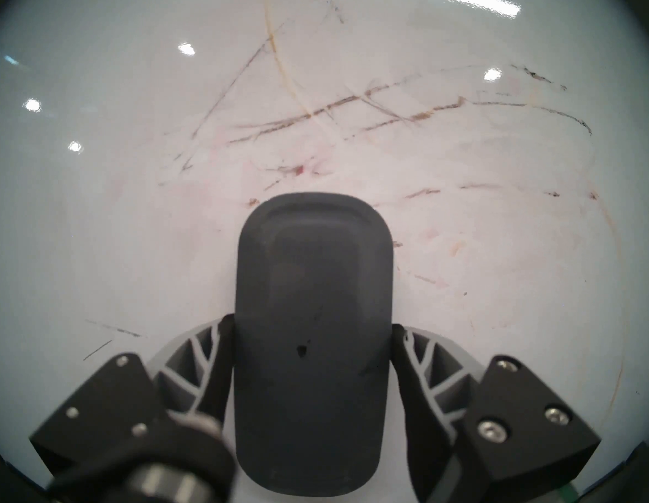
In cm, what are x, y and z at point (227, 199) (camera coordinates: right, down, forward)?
(-4.5, -2.4, 12.1)

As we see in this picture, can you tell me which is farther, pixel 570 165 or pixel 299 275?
pixel 570 165

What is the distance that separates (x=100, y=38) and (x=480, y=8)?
22.9cm

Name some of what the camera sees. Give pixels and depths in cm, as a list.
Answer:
- eraser (312, 316): 9.4 cm

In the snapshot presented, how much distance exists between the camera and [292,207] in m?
0.095

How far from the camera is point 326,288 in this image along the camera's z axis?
9.4 cm

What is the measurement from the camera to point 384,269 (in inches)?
3.90

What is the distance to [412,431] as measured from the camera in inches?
2.86

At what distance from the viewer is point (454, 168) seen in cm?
12.0

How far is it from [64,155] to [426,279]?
0.677 feet

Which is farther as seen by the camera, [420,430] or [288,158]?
[288,158]

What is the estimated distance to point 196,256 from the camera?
0.399ft

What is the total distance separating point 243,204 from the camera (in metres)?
0.121

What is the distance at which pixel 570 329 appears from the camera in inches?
4.73

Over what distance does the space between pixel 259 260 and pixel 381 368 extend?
2.39 inches

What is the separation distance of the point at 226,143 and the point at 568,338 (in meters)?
0.200

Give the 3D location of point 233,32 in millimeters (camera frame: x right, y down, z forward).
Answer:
(-47, -114, 120)

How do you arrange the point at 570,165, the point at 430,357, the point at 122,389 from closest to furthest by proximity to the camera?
the point at 122,389, the point at 430,357, the point at 570,165
